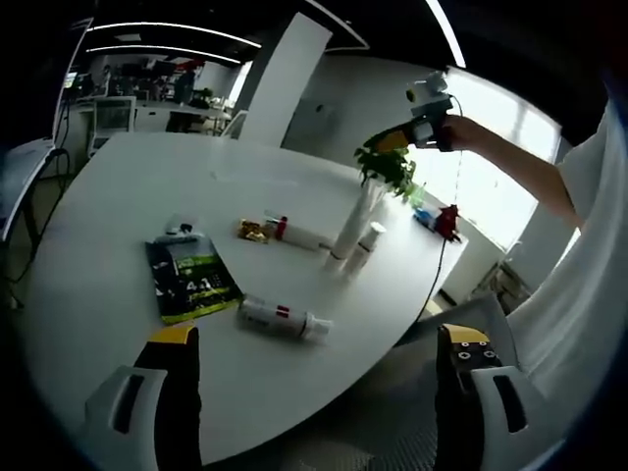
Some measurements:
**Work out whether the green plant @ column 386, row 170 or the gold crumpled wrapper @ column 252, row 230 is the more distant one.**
the green plant

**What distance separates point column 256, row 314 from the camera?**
approx. 227 mm

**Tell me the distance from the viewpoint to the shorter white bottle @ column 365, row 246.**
approx. 346 mm

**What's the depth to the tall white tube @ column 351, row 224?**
approx. 349 mm

